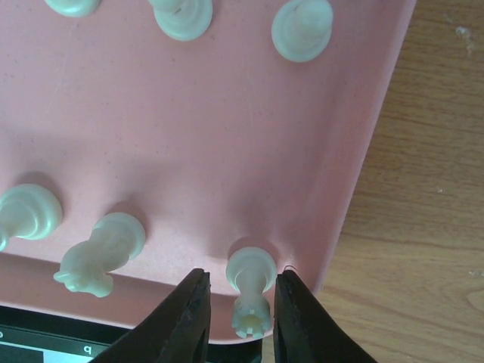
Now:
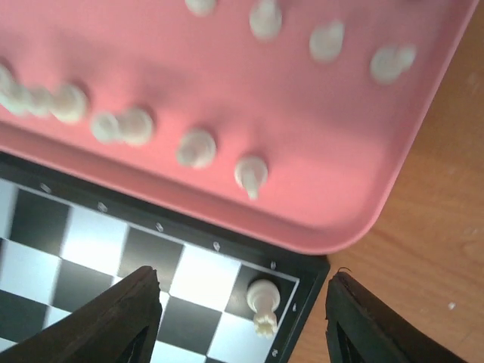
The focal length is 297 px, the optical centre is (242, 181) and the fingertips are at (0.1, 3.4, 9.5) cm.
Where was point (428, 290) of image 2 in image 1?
[418, 355]
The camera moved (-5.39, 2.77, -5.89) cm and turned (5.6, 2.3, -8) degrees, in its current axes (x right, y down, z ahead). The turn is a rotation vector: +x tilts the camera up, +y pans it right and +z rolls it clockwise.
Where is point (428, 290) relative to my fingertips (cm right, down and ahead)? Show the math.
Same point in image 1: (418, 355)
Lens distortion: small
With the camera's turn undone = (418, 355) rotated by (-5.6, -2.3, 8) degrees = (385, 416)
Shift in y = 416 - 290 = 126 px
Pixels from centre = 416 - 181 = 235 px
Depth = (focal length * move down - pixels from centre * move ahead) / shift = (297 * 2.77 - 235 * (-5.89)) / 126 = (822.69 - (-1384.15)) / 126 = 2206.84 / 126 = 17.5 cm
Right of the camera: about 11.1 cm
Down from the camera: about 6.5 cm
Offset = (right, down, depth) - fingertips = (11.1, 6.5, 17.5) - (0.1, 3.4, 9.5) = (11.0, 3.1, 8.0) cm
Between the fingers? no
